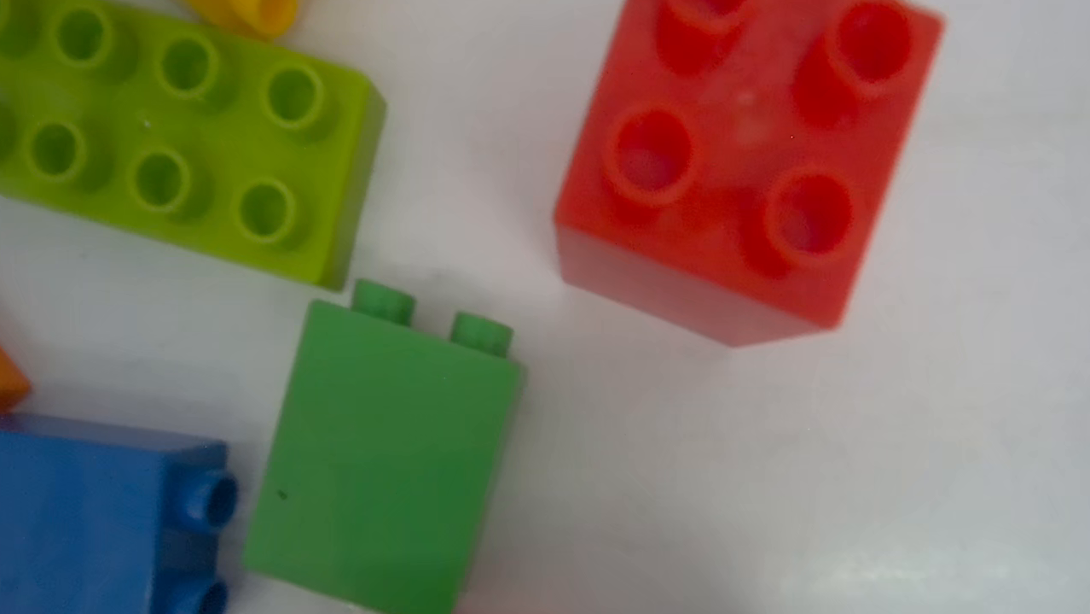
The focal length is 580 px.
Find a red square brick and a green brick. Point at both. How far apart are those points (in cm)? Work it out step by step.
Red square brick: at (740, 136), depth ≈ 5.8 cm
Green brick: at (385, 461), depth ≈ 8.2 cm
Difference across the image ≈ 5.5 cm
Depth difference = 8.2 − 5.8 = 2.4 cm
Straight-line distance = √(difference across the image² + depth difference²) = √(5.5² + 2.4²) = 6.0 cm
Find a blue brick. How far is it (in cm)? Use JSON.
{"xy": [38, 544], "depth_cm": 8.2}
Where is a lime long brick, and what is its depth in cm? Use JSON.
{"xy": [155, 127], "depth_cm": 8.7}
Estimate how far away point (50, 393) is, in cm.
9.8
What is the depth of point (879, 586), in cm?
9.7
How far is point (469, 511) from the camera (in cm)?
8.2
